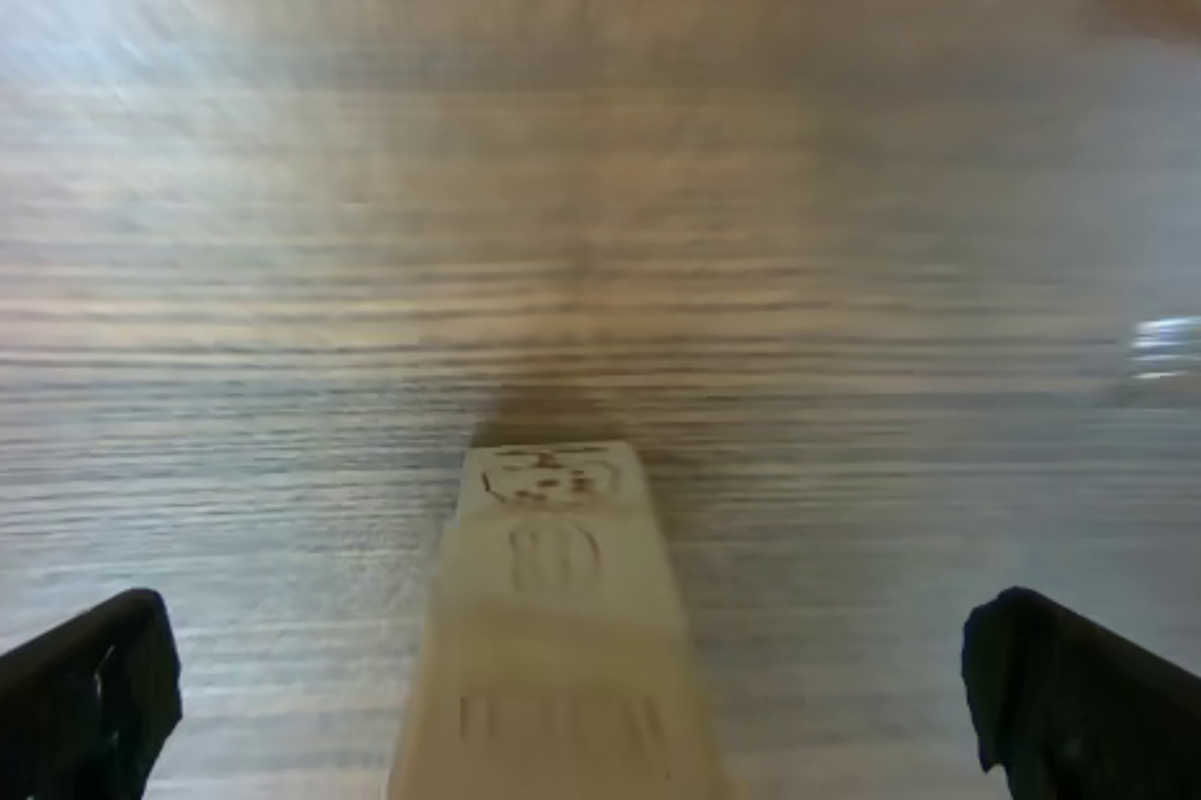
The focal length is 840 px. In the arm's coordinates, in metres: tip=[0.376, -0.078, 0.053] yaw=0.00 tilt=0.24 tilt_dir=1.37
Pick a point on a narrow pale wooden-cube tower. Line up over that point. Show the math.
Narrow pale wooden-cube tower: pixel (554, 621)
Where the gripper would land: (577, 635)
Gap right in the picture ≈ -0.002 m
Gap up in the picture ≈ -0.001 m
Picture right, in the arm's axes = (cos(yaw), sin(yaw)) = (cos(0.00), sin(0.00)) = (1.000, 0.000)
Picture up, in the arm's axes = (-sin(yaw), cos(yaw)) = (0.000, 1.000)
Move = gap right × picture right + gap up × picture up = -0.002 × (1.000, 0.000) + (-0.001) × (0.000, 1.000) = (-0.002, -0.001) m
New position = tip + move = (0.376, -0.078) + (-0.002, -0.001) = (0.374, -0.079) m
Length of the move = √((-0.002)² + (-0.001)²) = 0.002 m
Lined up already (within 0.02 m)? 0.002 < 0.02, so yes
